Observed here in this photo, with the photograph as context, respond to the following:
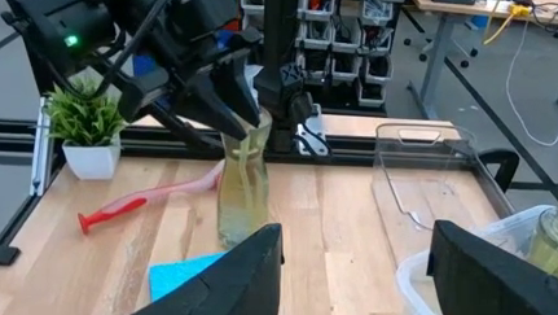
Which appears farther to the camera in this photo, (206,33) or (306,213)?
(306,213)

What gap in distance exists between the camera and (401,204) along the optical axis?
0.678m

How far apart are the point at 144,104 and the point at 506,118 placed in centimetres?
296.3

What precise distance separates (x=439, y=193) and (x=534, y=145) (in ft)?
7.390

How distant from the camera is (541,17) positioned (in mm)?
2102

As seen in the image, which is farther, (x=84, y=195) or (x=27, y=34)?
(x=84, y=195)

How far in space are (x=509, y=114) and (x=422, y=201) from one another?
2583 millimetres

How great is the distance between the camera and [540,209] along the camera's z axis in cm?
45.0

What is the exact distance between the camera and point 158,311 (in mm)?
62

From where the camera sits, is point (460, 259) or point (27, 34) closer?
point (460, 259)

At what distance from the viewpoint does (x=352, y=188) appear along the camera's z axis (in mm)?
706

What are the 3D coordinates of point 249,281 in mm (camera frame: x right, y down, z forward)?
(-5, 21, 72)

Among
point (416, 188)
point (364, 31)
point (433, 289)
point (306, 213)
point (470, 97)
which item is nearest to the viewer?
point (433, 289)

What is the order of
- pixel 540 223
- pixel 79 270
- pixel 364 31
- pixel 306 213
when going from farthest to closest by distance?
1. pixel 364 31
2. pixel 306 213
3. pixel 79 270
4. pixel 540 223

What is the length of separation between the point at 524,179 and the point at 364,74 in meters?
1.084

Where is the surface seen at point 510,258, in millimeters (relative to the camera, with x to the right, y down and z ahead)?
(46, 20, 79)

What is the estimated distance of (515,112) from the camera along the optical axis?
113.18 inches

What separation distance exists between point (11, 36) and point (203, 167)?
10.560ft

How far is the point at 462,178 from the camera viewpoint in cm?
74.4

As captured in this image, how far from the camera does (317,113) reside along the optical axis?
34.17 inches

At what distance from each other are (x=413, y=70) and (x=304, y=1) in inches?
58.84

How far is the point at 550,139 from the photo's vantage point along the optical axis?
8.538 feet

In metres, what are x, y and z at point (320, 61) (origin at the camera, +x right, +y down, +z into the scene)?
(0.242, -0.547, 2.396)
